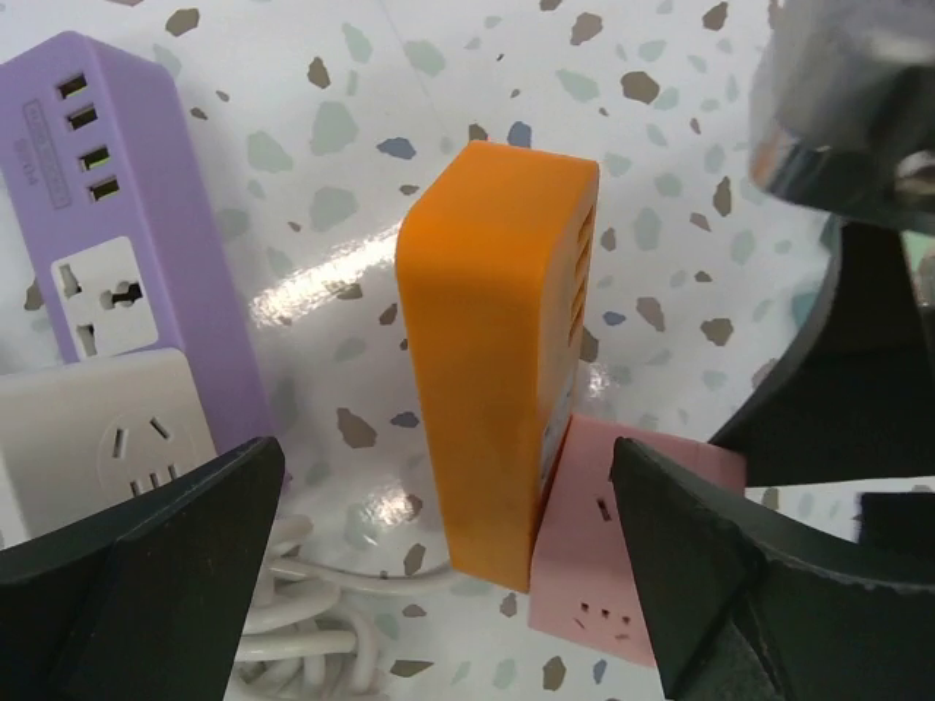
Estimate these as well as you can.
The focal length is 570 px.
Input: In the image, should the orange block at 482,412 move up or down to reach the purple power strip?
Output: up
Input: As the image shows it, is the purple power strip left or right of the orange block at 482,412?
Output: left
